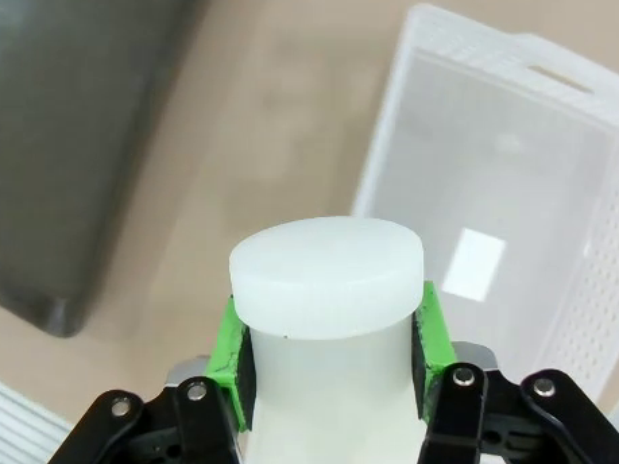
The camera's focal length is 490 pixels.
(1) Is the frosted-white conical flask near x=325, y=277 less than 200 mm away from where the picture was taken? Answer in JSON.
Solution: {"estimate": true}
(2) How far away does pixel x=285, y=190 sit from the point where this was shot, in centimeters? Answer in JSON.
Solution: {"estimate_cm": 34.2}
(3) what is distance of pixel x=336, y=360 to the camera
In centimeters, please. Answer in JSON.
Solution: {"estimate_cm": 12.0}
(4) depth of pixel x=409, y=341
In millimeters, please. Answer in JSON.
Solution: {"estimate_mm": 131}
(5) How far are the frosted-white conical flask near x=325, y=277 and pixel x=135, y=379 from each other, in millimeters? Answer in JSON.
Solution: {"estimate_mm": 323}
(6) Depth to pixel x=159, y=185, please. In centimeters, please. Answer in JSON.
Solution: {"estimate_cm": 34.0}
